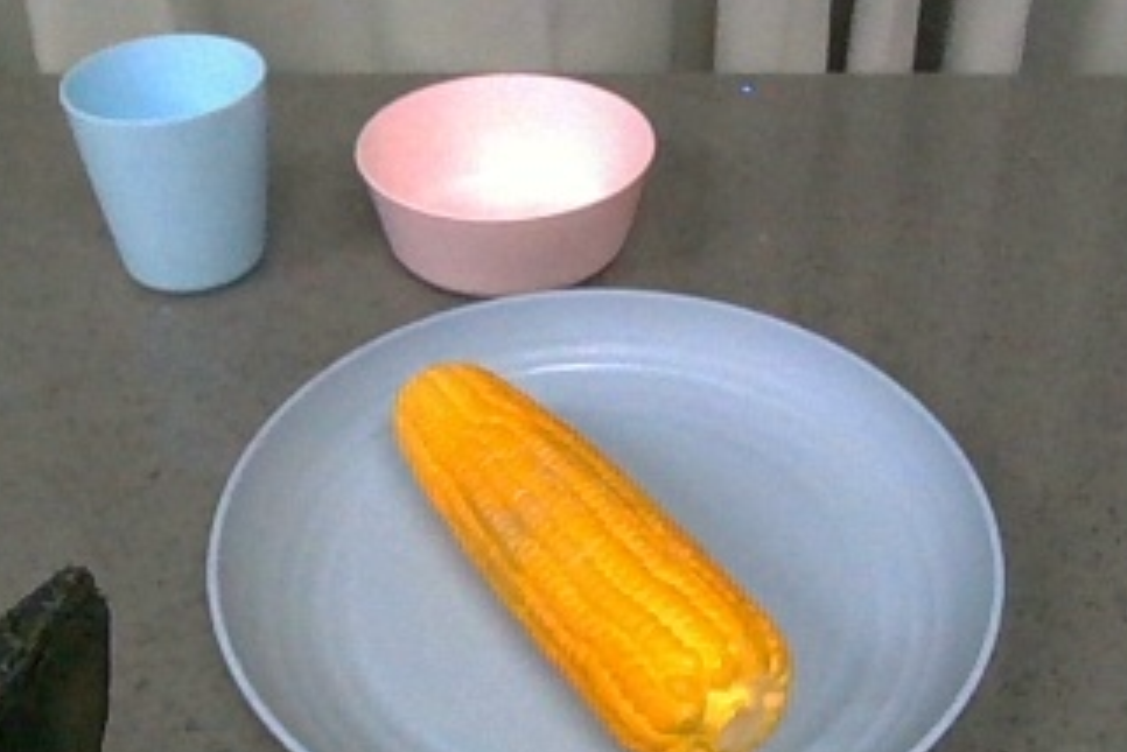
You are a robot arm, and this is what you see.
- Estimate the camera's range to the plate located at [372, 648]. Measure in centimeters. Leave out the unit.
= 39.5
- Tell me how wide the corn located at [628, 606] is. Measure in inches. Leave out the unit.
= 1.9
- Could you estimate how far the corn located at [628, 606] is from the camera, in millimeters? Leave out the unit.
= 354
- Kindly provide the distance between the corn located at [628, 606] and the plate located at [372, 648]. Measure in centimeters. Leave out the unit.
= 8.4
